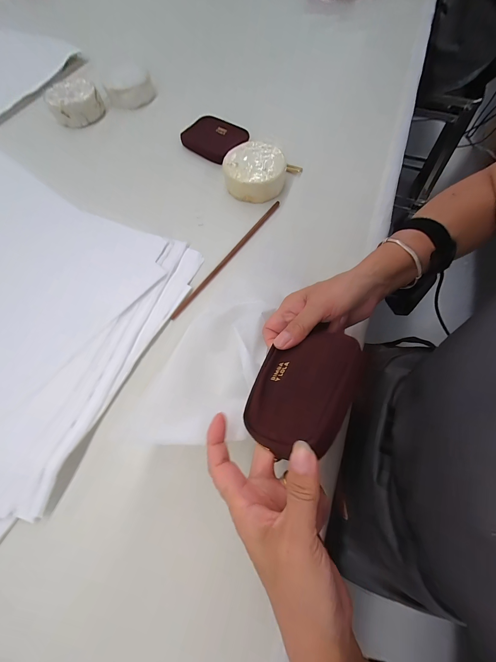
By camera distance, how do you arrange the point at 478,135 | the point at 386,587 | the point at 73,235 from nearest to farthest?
the point at 386,587, the point at 73,235, the point at 478,135

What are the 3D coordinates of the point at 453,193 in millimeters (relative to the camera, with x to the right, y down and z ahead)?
(220, -147, 279)

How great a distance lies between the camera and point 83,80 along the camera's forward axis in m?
0.506

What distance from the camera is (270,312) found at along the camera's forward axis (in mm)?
295

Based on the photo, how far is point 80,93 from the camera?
491 millimetres

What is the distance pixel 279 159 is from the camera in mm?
397

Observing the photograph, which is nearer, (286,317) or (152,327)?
(286,317)

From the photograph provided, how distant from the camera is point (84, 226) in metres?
0.402

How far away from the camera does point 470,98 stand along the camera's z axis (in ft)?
3.525

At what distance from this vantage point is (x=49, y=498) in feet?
0.828

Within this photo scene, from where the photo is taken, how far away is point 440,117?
3.858 feet

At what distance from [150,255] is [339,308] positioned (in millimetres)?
277

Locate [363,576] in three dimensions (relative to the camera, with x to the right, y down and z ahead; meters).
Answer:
(0.148, 0.313, 0.333)

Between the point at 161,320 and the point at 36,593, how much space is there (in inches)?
12.18

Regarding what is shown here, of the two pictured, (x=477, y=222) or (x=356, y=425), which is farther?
(x=356, y=425)

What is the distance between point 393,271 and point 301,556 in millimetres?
250

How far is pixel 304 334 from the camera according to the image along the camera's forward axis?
246 millimetres

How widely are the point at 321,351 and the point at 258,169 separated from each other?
0.316 m

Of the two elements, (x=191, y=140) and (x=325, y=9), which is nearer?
(x=191, y=140)

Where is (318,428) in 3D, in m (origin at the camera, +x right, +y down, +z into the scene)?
(0.049, 0.067, 0.181)

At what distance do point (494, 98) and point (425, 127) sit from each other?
1.322 feet

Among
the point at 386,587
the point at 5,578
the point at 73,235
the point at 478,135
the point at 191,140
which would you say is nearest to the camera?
the point at 5,578

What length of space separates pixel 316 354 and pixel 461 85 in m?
1.449
